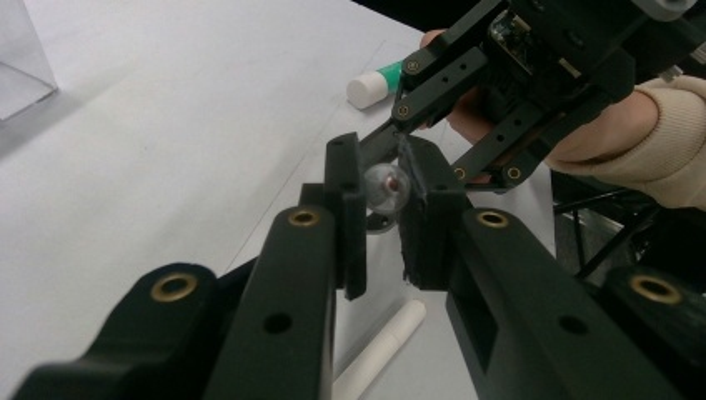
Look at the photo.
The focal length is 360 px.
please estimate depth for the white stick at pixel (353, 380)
16.7 centimeters
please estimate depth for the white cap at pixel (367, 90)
29.5 centimeters
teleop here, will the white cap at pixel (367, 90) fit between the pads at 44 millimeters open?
Yes
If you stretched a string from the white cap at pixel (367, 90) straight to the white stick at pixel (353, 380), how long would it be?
21.6 centimeters
